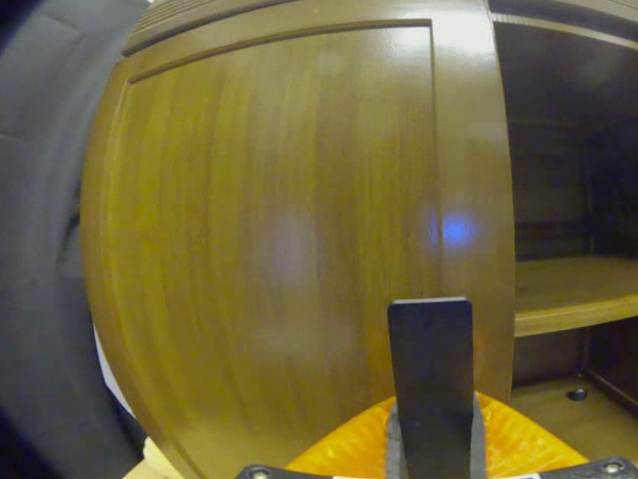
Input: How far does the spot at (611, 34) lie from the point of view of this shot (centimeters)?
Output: 12.0 centimeters
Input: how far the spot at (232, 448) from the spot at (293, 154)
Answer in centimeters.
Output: 21.2 centimeters
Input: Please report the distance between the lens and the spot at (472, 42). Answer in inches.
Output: 4.9 inches
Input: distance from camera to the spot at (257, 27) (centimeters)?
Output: 15.5 centimeters
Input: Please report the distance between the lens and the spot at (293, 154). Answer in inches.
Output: 6.0 inches
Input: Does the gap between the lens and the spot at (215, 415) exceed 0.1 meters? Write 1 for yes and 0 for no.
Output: 1
